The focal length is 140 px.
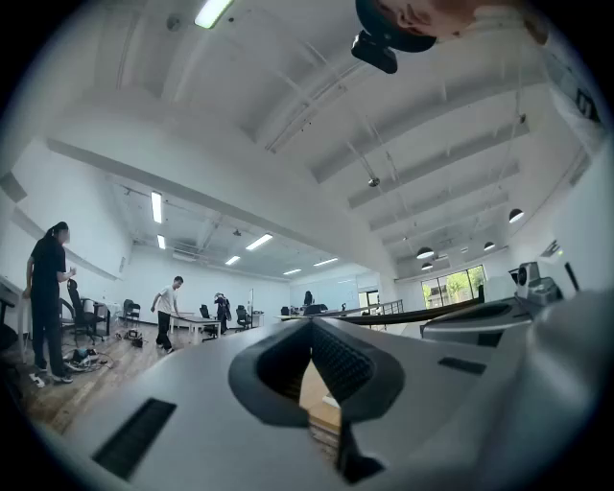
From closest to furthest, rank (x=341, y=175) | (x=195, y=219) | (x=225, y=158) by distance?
(x=225, y=158) < (x=341, y=175) < (x=195, y=219)

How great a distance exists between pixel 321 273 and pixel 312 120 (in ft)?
17.163

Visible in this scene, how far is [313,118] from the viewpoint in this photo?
1.737m

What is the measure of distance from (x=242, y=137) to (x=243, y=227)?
106.79 inches

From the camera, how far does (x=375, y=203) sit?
3.781 m

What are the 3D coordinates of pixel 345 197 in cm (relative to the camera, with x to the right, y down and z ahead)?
(103.6, -128.3, 361.6)

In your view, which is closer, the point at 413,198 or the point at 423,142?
the point at 423,142

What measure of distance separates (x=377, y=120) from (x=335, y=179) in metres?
1.484

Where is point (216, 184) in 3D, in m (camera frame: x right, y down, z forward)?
(-0.952, -0.652, 1.329)

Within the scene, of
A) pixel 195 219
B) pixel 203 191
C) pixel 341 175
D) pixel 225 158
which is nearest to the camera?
pixel 203 191

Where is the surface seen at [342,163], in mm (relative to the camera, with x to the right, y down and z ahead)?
(687, -1547, 2459)

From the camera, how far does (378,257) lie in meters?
4.749

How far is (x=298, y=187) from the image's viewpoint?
2364 mm

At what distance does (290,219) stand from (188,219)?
3.391 metres

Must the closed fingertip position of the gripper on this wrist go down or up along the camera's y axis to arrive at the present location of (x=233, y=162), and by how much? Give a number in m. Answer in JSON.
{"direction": "up", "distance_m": 1.082}

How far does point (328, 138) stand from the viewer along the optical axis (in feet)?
6.837

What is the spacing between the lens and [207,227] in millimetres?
3824

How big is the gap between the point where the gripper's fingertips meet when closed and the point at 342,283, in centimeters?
573.8

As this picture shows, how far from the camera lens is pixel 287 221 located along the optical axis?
6.490 feet

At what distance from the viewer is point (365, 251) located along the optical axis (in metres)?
3.911

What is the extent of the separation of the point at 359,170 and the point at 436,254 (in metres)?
5.158

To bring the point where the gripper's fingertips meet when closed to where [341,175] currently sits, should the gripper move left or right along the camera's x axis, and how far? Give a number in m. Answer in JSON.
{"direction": "right", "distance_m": 0.751}

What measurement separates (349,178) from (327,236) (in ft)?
4.986

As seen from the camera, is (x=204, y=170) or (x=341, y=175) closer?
(x=204, y=170)

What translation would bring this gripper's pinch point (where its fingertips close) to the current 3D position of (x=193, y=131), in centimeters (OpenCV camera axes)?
(-133.0, -139.5, 106.3)

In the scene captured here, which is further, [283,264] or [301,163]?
[283,264]

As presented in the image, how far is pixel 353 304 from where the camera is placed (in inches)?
198.64
